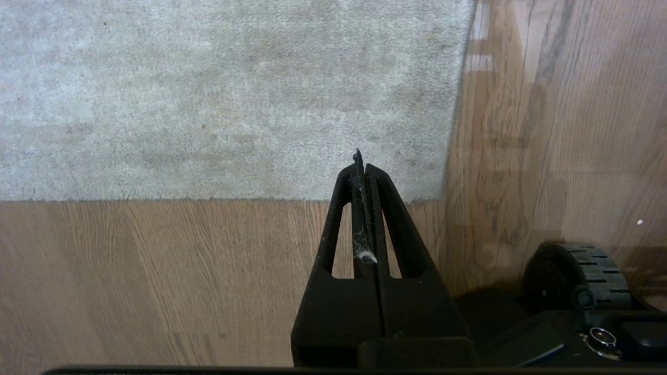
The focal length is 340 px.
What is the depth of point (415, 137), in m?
0.447
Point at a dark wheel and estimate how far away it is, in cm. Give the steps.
Position in the image: (568, 266)
Edges: (524, 277), (622, 275)
Span in the image = sqrt((622 - 524)^2 + (277 - 275)^2) = 98 px
Real span: about 13.2 cm
Distance = focal length * real span / span in the image = 340 * 13.2 / 98 = 45.8 cm
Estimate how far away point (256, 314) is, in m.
0.604
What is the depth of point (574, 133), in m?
0.459
